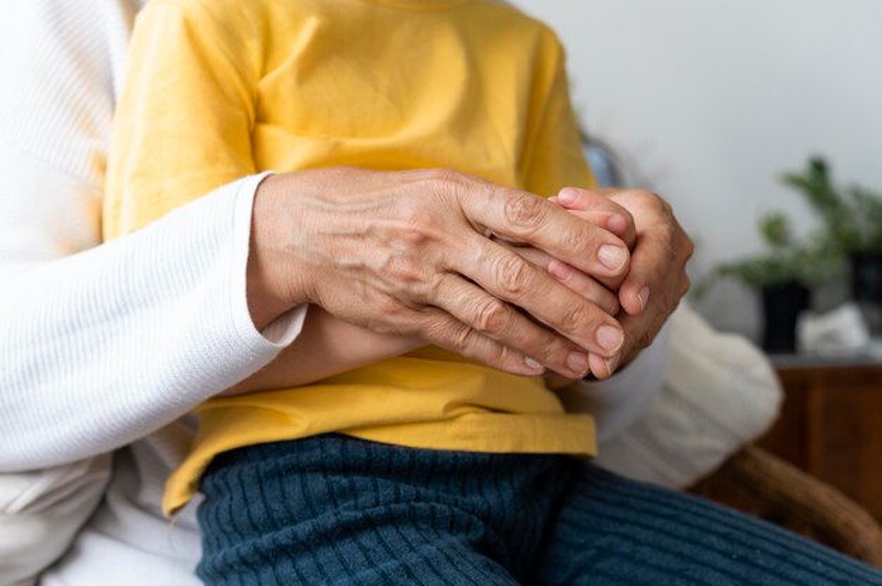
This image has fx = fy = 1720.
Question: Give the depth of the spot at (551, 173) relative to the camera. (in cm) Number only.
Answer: 95.1

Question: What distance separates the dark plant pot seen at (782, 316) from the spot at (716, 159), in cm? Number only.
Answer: 23.9

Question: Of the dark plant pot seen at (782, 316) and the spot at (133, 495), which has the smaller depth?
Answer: spot at (133, 495)

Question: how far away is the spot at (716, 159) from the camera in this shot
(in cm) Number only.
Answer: 207.1

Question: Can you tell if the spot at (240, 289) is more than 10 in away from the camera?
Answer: Yes.

